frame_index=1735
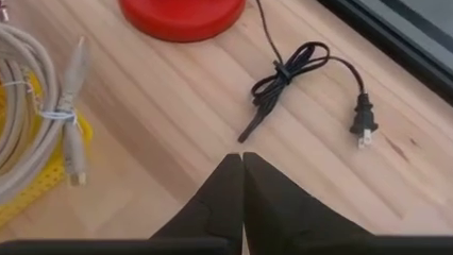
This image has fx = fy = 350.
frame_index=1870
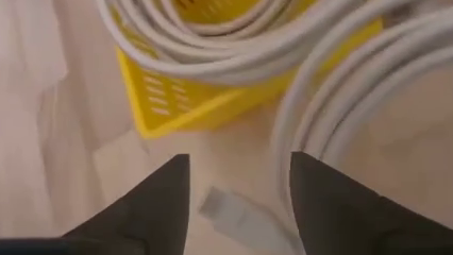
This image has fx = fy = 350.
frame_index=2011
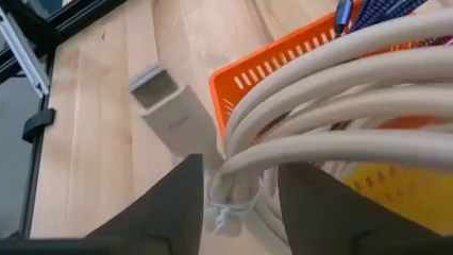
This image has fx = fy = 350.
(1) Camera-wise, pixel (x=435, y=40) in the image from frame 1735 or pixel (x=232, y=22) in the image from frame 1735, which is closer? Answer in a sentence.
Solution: In the depth comparison of pixel (x=435, y=40) in the image from frame 1735 and pixel (x=232, y=22) in the image from frame 1735, the closer one is pixel (x=232, y=22) in the image from frame 1735.
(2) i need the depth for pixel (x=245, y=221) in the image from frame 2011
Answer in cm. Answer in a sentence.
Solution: The depth of pixel (x=245, y=221) in the image from frame 2011 is 12.5 cm.
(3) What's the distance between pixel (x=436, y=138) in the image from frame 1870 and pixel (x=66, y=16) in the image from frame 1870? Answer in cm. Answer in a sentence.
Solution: In the real scene, pixel (x=436, y=138) in the image from frame 1870 and pixel (x=66, y=16) in the image from frame 1870 are separated by 30.4 cm, point to point.
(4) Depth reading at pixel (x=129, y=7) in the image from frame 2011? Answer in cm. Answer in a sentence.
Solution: The distance from the camera to pixel (x=129, y=7) in the image from frame 2011 comes out to 52.3 cm.
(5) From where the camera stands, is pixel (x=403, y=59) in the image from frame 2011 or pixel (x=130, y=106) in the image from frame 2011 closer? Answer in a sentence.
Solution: Comparing pixel (x=403, y=59) in the image from frame 2011 and pixel (x=130, y=106) in the image from frame 2011, the smaller distance from the camera belongs to pixel (x=403, y=59) in the image from frame 2011.
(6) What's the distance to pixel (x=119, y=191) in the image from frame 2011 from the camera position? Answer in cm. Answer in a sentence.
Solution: From where the picture was taken, pixel (x=119, y=191) in the image from frame 2011 is about 35.2 cm away.
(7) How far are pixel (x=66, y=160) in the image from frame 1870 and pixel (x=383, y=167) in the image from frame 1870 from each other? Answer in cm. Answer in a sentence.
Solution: A straight line from pixel (x=66, y=160) in the image from frame 1870 to pixel (x=383, y=167) in the image from frame 1870 would be 22.7 cm long.
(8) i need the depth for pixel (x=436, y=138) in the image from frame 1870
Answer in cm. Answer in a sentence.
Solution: Relative to the camera, pixel (x=436, y=138) in the image from frame 1870 sits at a depth of 17.6 cm.
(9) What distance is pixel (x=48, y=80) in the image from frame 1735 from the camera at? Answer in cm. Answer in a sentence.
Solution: The distance from the camera to pixel (x=48, y=80) in the image from frame 1735 comes out to 23.1 cm.
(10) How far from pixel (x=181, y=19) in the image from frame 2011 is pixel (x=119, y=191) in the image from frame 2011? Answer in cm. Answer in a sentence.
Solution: The distance separating pixel (x=119, y=191) in the image from frame 2011 and pixel (x=181, y=19) in the image from frame 2011 is roughly 23.2 cm.
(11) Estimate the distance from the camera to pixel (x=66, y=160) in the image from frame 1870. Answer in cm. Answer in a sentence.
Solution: The estimated depth of pixel (x=66, y=160) in the image from frame 1870 from the camera is 27.1 cm.
